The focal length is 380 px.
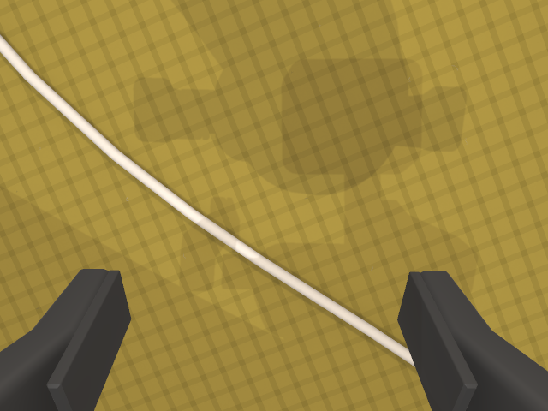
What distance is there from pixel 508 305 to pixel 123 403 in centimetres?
21.8

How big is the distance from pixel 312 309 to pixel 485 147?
0.12 metres

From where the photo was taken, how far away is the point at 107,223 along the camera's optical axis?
0.20 meters

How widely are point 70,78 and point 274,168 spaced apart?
11.7 cm

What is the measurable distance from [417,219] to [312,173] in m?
0.06

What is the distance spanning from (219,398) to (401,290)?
0.384ft

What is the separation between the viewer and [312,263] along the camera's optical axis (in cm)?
20.4

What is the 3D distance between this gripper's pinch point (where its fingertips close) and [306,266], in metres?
0.11

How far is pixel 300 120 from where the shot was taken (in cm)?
19.8

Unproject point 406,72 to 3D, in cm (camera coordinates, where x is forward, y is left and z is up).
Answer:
(19.4, -6.8, 6.8)

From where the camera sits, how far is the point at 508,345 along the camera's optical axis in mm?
72

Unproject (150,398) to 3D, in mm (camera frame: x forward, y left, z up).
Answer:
(214, 70, -108)

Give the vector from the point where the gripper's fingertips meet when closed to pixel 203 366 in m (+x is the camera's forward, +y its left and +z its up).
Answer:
(0.117, 0.037, -0.067)

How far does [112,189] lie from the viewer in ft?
0.67

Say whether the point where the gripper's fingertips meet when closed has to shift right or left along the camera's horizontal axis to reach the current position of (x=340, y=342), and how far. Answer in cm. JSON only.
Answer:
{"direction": "right", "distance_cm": 3.8}

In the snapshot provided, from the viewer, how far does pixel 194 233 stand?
0.20m

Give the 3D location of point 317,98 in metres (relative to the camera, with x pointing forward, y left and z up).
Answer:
(0.197, -0.022, 0.055)

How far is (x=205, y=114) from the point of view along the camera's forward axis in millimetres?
199

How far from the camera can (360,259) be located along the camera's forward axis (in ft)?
0.67

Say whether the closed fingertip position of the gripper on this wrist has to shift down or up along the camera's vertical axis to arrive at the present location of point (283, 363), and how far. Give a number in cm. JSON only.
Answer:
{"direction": "down", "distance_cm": 6.5}

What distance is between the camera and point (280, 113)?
0.20 metres

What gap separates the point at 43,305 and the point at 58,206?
0.06m
